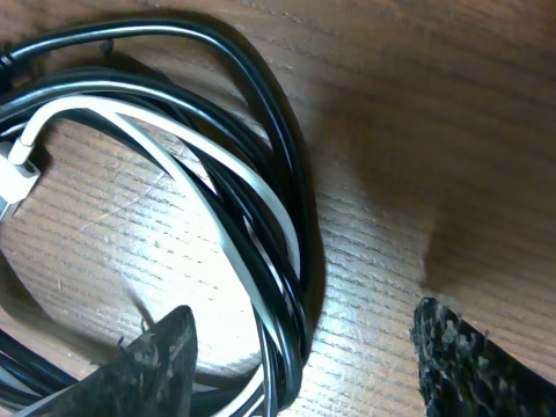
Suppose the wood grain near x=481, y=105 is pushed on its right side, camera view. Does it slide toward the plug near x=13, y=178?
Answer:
Yes
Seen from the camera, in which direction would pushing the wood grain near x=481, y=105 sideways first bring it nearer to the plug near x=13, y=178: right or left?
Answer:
Left
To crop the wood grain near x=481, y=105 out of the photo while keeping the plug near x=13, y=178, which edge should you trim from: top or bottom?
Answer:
Top
